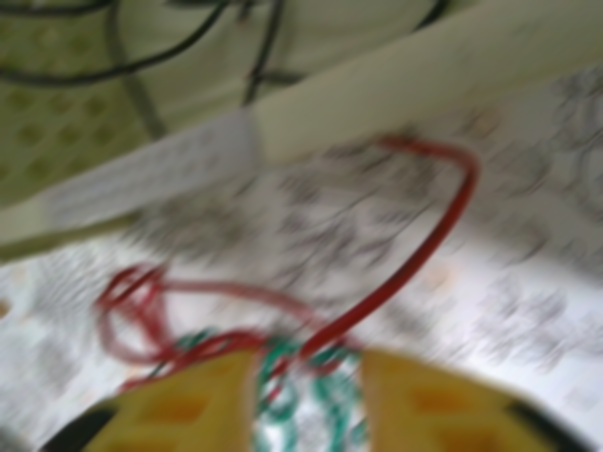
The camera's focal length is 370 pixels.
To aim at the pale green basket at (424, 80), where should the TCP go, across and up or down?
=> Correction is 1.4 cm right and 6.9 cm up.
